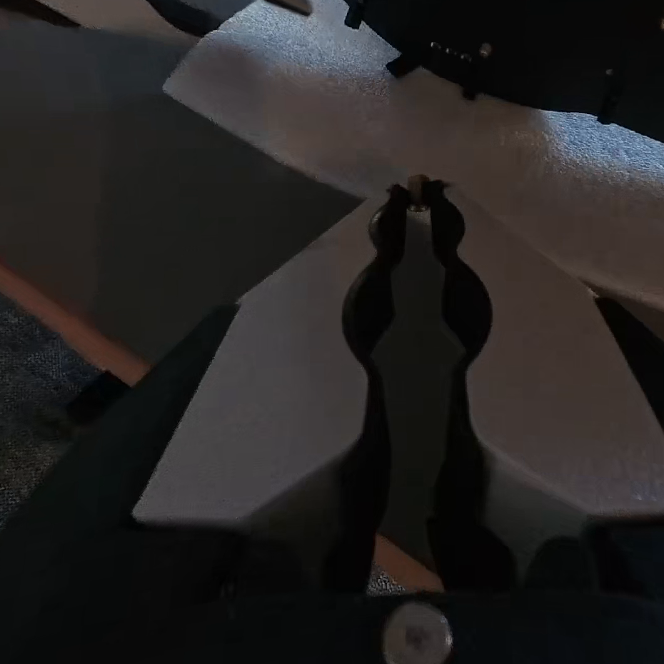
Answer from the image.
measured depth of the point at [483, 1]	0.175 metres.
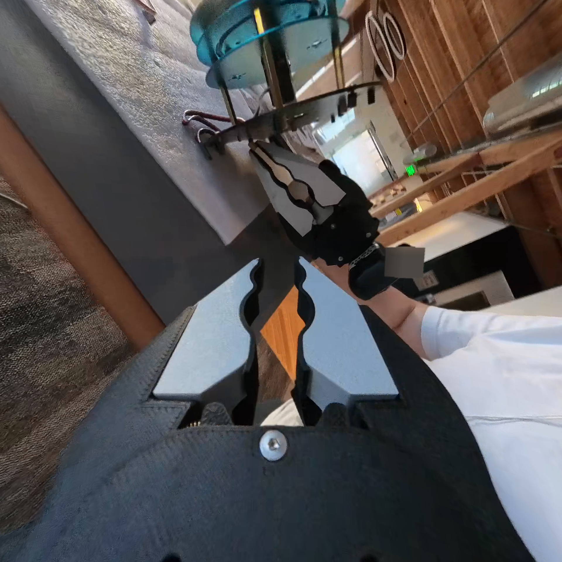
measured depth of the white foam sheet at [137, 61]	0.189 metres.
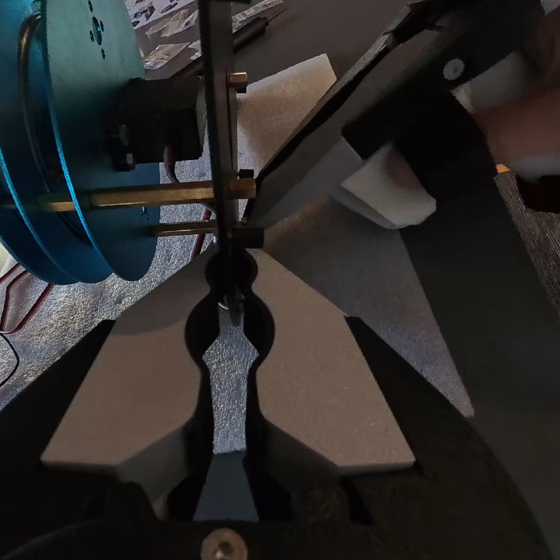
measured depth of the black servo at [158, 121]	0.118 metres.
